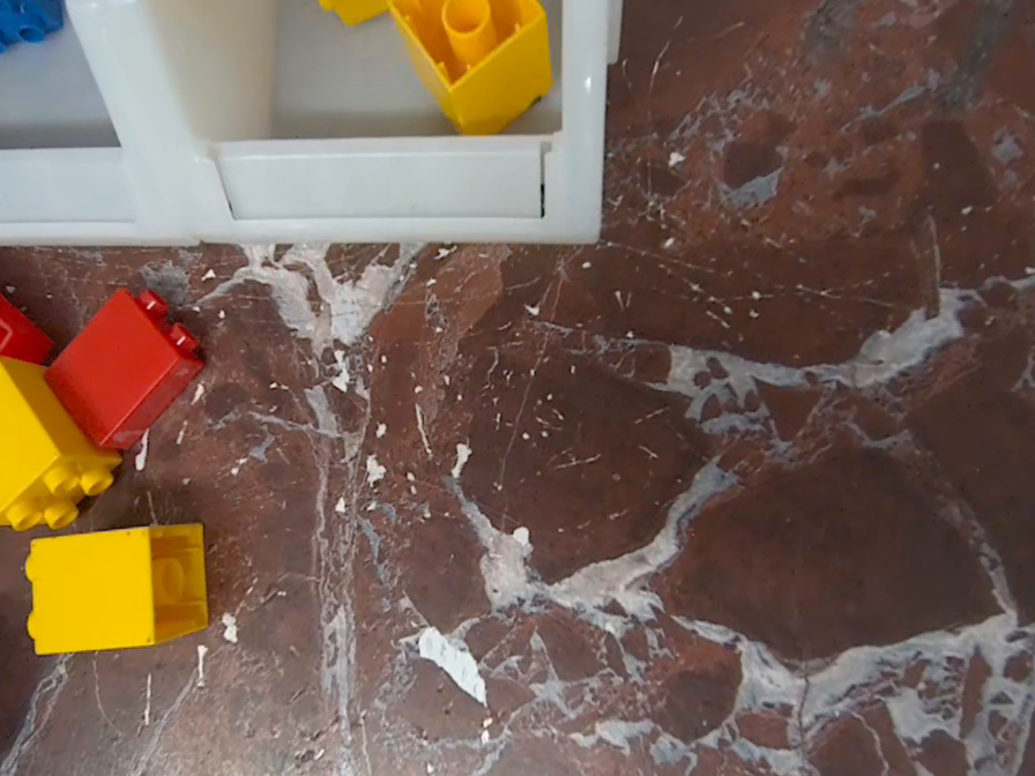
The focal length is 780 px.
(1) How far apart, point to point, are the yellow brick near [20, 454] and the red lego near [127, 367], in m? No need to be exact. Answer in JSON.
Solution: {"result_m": 0.04}
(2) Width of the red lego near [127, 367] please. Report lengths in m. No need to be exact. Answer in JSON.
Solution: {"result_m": 0.04}
